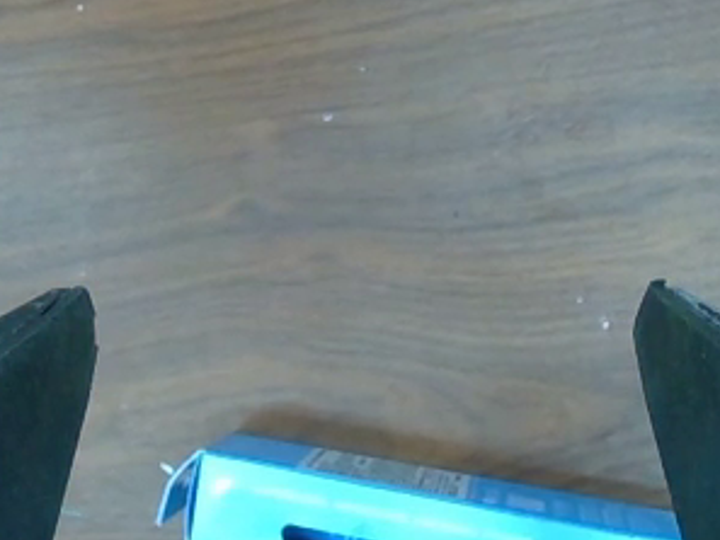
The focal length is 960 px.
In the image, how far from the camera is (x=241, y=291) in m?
0.347

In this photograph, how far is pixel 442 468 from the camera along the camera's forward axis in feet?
1.098

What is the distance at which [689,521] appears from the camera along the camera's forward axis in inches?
5.09

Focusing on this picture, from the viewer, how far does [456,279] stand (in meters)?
0.333

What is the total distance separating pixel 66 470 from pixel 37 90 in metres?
0.253

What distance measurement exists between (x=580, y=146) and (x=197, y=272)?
14.4cm

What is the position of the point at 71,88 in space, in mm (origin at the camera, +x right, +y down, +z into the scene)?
(-109, -69, 358)

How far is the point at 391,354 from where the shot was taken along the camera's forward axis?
33.7cm

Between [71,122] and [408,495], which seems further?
[71,122]

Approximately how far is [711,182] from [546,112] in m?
0.060

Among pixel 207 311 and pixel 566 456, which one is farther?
pixel 207 311

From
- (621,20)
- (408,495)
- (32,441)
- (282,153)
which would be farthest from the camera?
(282,153)

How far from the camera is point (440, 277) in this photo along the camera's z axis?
0.334 m

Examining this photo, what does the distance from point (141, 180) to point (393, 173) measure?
9.4cm

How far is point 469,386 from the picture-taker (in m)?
0.333

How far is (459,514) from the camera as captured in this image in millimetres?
297

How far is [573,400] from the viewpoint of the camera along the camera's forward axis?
0.327m

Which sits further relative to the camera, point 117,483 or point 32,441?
point 117,483

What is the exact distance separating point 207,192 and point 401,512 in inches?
5.23

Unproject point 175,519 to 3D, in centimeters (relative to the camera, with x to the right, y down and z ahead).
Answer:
(-6.6, 8.9, 35.2)

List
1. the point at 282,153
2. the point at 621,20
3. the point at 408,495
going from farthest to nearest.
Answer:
the point at 282,153
the point at 621,20
the point at 408,495

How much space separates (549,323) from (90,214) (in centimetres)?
17.2

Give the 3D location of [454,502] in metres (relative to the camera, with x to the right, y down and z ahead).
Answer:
(0.029, 0.071, 0.297)
